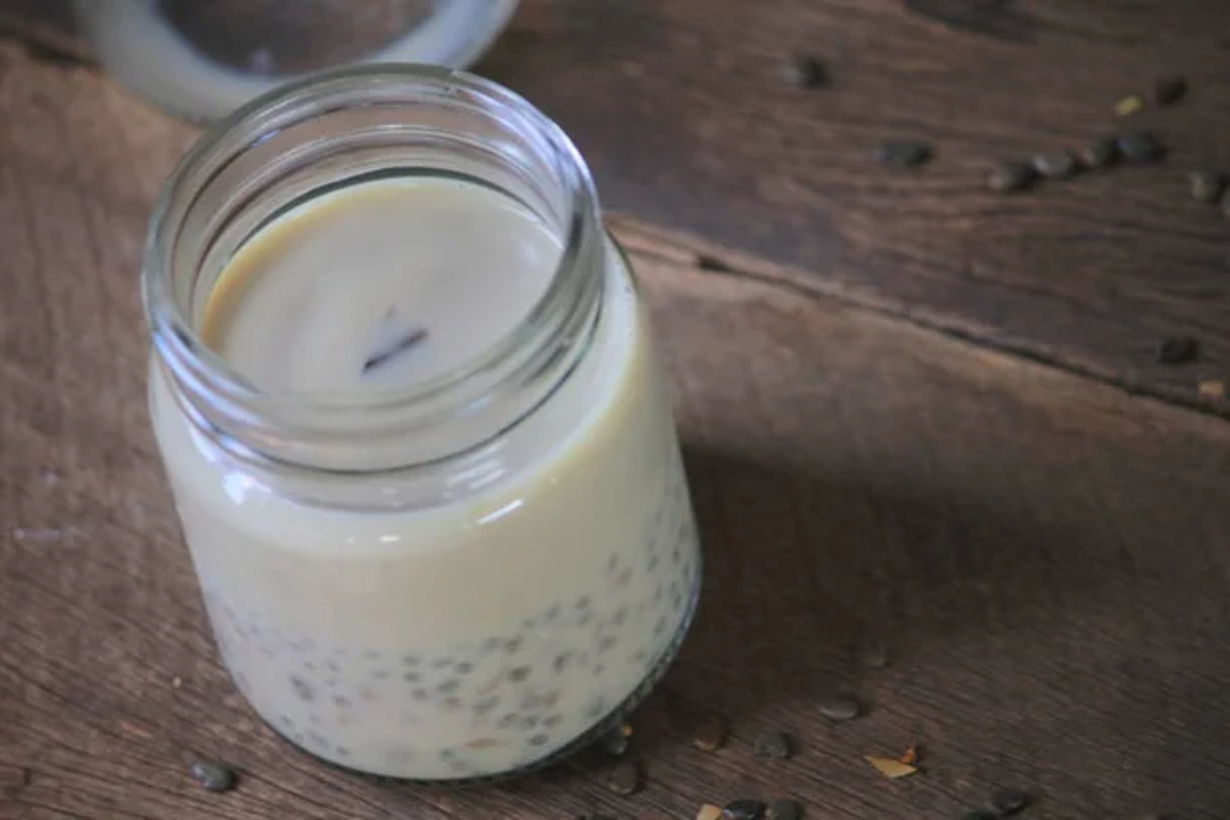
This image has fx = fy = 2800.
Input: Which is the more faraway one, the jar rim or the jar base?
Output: jar base
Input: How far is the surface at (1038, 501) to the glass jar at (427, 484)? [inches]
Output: 4.7
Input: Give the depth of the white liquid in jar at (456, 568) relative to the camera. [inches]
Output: 15.0
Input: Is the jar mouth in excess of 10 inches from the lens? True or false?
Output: true
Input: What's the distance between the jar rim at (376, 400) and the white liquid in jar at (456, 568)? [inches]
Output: 1.2
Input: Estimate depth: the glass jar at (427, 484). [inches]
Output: 14.9
